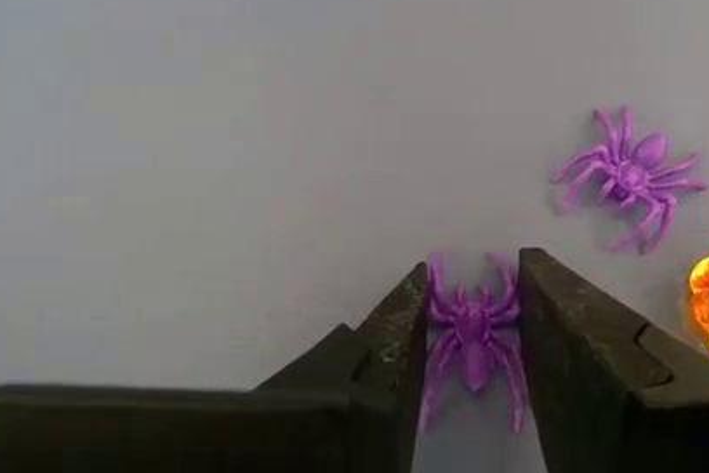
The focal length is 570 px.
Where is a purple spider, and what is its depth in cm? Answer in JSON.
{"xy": [642, 183], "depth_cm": 11.8}
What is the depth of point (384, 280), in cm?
10.8
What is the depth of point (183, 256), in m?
0.107
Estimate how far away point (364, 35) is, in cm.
12.9
